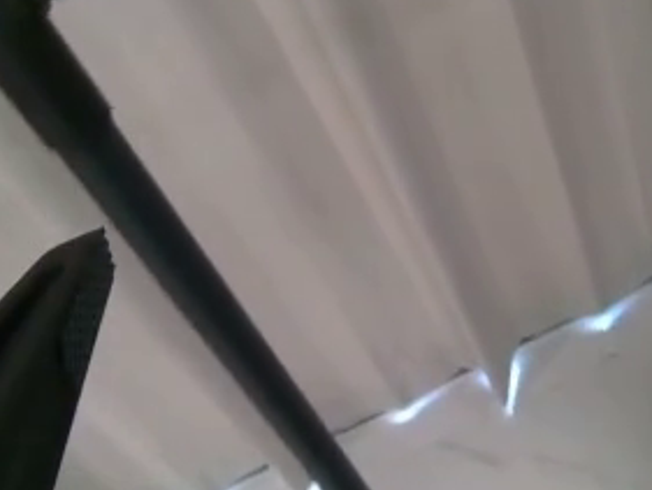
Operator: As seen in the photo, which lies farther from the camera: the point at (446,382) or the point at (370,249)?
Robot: point at (446,382)
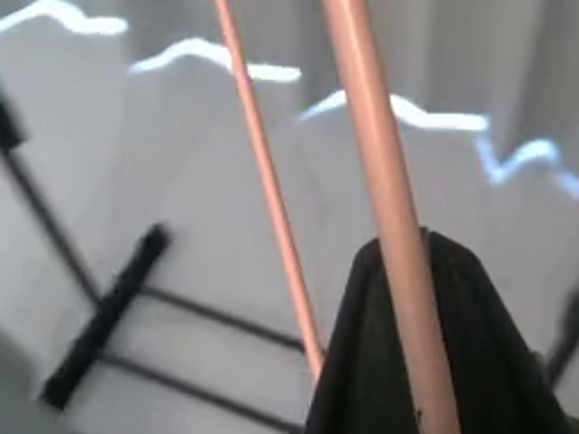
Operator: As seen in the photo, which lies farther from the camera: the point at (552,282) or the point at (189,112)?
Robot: point at (189,112)
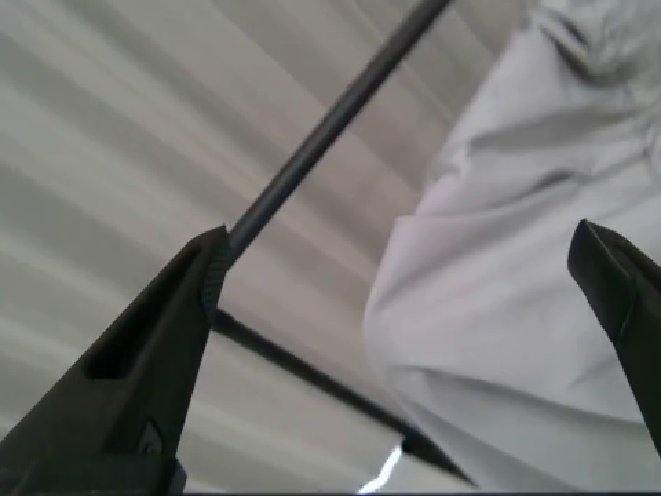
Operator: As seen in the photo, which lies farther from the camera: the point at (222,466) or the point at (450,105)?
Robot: point at (222,466)
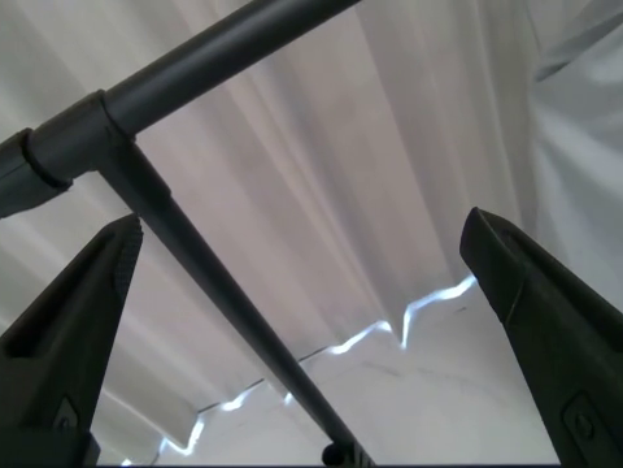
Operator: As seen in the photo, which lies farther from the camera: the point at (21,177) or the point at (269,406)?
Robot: point at (269,406)
